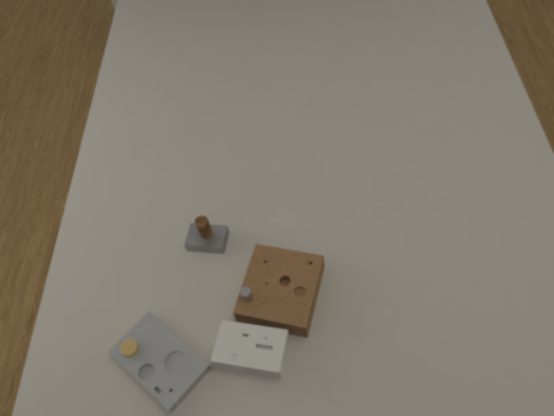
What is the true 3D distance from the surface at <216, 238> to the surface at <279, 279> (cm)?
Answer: 17.2
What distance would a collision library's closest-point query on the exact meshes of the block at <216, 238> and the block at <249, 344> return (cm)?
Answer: 16.0
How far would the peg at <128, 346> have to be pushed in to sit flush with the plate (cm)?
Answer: 0.9
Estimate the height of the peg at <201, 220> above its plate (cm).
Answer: 4.7
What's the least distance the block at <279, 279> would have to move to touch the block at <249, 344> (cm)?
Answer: 0.7
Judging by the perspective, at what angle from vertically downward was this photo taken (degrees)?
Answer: 36
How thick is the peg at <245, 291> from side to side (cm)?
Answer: 1.9
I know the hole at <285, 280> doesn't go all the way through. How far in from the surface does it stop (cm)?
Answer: 1.8
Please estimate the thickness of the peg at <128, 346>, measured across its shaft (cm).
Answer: 3.2
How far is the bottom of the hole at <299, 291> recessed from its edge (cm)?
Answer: 0.7
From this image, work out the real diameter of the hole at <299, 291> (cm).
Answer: 2.1
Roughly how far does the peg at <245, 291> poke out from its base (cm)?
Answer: 2.6
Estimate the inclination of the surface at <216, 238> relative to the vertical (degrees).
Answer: 89
